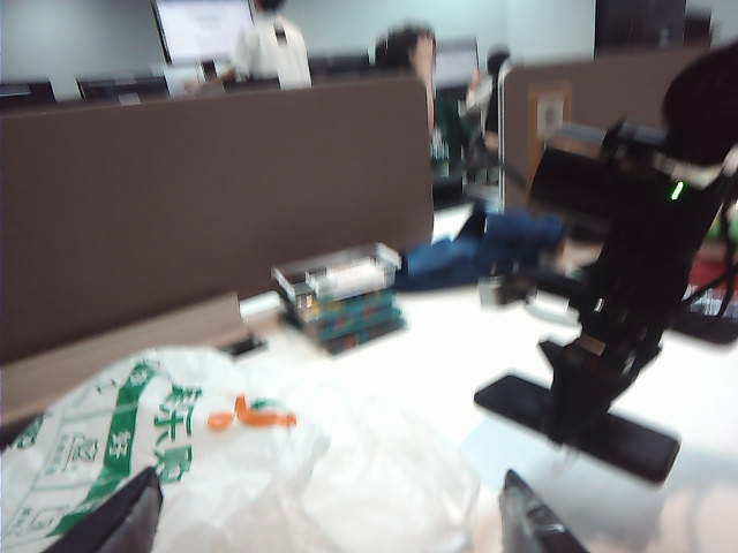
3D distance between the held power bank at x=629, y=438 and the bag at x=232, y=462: 0.27 meters
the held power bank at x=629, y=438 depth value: 0.38 meters
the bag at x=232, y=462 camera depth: 0.31 meters
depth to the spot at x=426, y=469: 0.42 meters
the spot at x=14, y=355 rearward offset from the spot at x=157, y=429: 0.33 meters
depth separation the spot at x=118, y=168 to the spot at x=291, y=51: 2.42 meters
